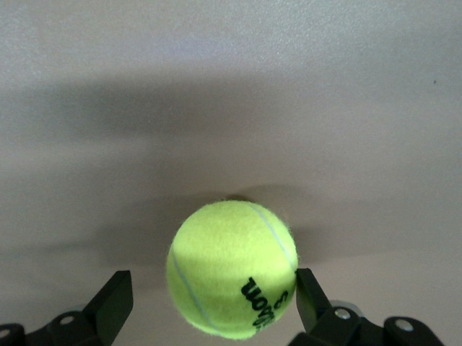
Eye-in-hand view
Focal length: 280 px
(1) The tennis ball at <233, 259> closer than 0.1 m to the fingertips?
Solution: Yes.
